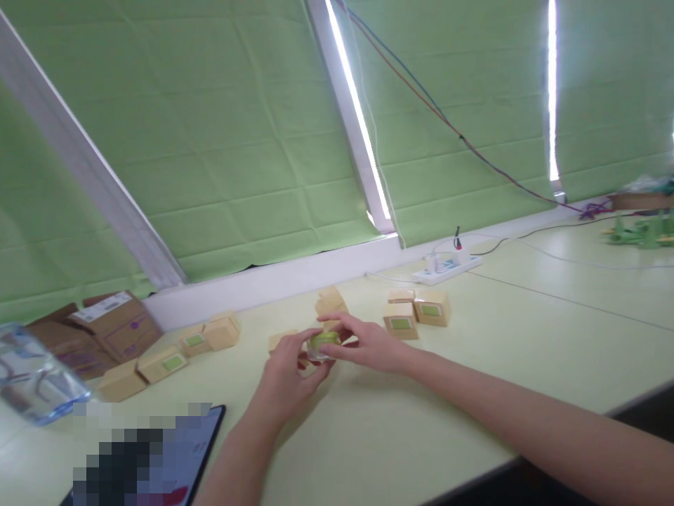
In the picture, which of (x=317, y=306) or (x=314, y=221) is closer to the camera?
(x=317, y=306)

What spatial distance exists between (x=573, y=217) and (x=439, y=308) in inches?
38.10

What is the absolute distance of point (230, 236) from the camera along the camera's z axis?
2.647 feet

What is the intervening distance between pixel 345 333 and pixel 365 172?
69.3cm

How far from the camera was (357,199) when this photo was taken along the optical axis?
83.4 centimetres

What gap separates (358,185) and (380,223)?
0.20 metres

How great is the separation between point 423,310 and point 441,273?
240mm

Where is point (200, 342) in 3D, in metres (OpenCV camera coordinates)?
(-0.312, 0.270, 0.517)

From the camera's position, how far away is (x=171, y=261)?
2.464 feet

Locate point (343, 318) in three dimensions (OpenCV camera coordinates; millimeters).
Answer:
(10, 129, 336)

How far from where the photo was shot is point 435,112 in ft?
2.48

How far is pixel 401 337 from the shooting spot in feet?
1.33

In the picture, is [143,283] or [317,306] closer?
[317,306]

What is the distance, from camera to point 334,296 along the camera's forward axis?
499 millimetres

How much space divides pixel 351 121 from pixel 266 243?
598 millimetres

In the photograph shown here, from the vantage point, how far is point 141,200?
728 millimetres

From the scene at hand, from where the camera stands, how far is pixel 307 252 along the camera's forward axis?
2.785 feet

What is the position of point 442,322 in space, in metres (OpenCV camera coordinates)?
(0.196, 0.171, 0.419)

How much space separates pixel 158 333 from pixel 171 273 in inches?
9.51

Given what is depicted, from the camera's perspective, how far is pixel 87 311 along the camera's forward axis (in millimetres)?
540
